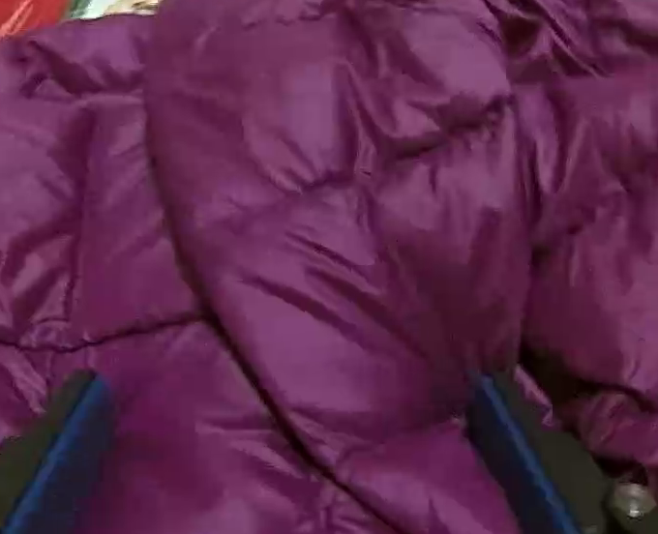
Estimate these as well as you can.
what depth is the spot at (581, 354) at roughly 11.7 cm
what is distance of the spot at (148, 314) to the camera roughly 12.7 cm
Find the depth of the spot at (610, 389). roughly 11.1 cm
please estimate depth for the spot at (330, 478) roughly 10.3 cm
At what distance from the camera does the spot at (299, 213) appear? roughly 12.4 cm
How far do you reckon the spot at (330, 478) is from the spot at (148, 314)? roughly 5.4 cm
